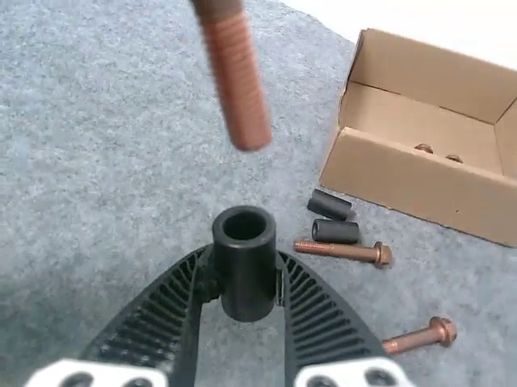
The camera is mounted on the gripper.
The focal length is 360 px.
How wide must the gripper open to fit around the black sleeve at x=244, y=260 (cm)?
2.0 centimetres
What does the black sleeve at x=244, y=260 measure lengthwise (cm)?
4.2 centimetres
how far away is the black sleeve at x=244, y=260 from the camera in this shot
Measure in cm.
11.0 centimetres
